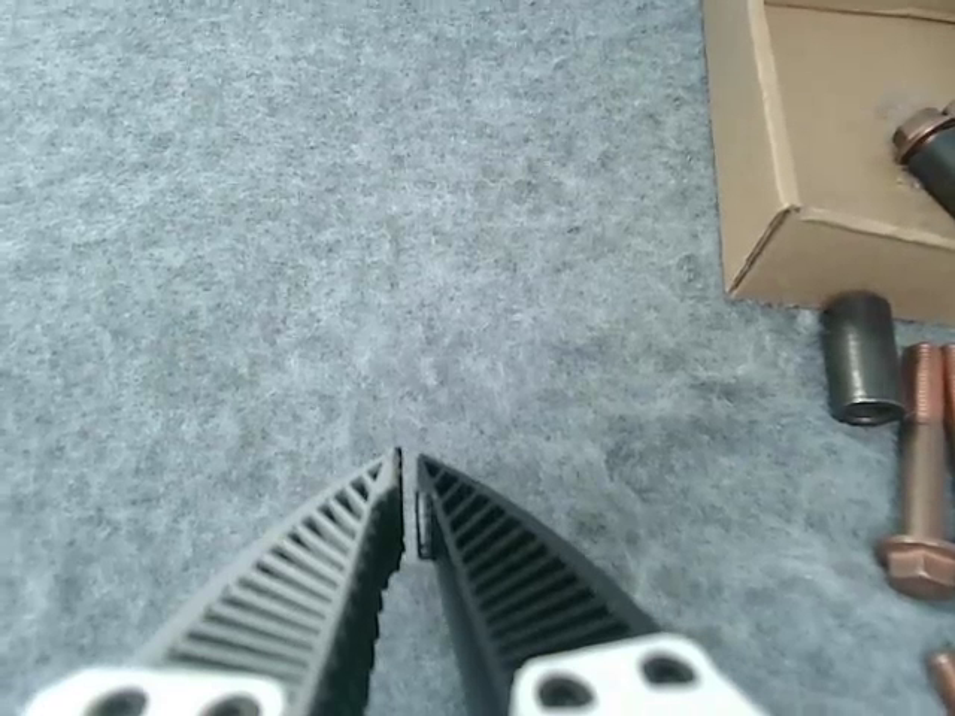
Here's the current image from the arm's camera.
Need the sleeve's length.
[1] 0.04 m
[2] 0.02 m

[1] 0.04 m

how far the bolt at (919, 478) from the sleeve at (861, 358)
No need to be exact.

0.03 m

